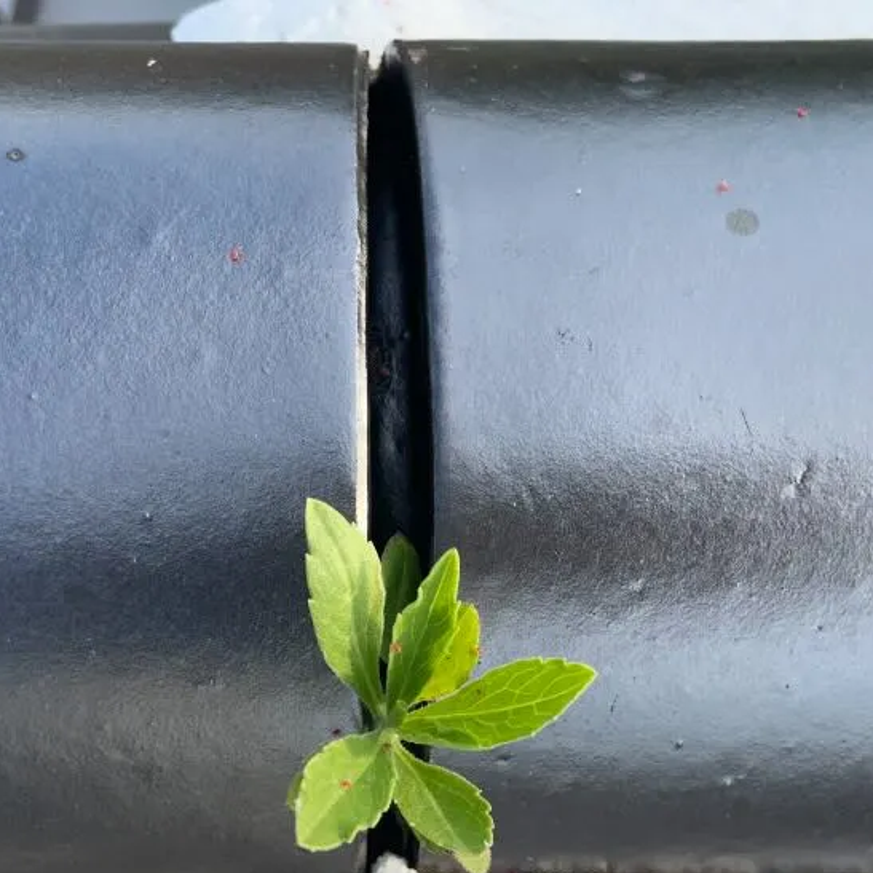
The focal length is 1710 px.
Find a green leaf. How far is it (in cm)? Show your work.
Pixel: (345, 599)
Edge pixels: (326, 505), (372, 711)
Size in pixels = √((372 - 326)² + (711 - 505)²) = 211 px
True size ≈ 5.0 cm
Distance from the camera = focal length × true size / size in pixels = 1710 × 5.0 / 211 = 40.5 cm
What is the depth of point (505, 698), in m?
0.403
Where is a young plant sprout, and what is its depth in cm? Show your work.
Pixel: (410, 695)
Edge pixels: (326, 505), (465, 870)
Size in pixels = √((465 - 326)² + (870 - 505)²) = 391 px
True size ≈ 9.3 cm
Distance from the camera = focal length × true size / size in pixels = 1710 × 9.3 / 391 = 40.7 cm
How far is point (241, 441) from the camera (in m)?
0.415
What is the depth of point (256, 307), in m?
0.420
